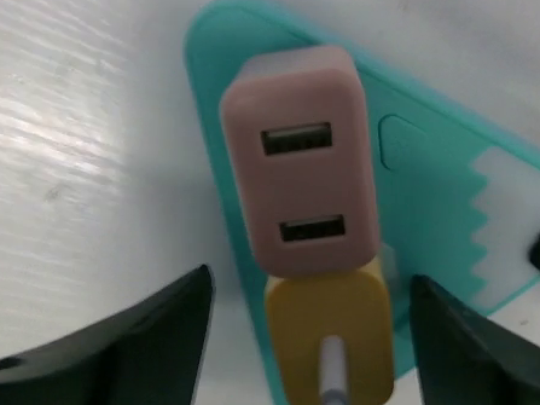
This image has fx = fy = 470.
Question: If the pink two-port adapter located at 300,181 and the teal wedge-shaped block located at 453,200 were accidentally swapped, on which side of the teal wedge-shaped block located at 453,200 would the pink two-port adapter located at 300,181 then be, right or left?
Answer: right

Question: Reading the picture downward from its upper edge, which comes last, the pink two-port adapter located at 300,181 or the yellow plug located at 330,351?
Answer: the yellow plug

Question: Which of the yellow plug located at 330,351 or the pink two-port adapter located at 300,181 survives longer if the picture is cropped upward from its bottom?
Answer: the pink two-port adapter

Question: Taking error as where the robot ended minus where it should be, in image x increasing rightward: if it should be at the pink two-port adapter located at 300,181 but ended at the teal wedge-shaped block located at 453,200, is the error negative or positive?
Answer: positive

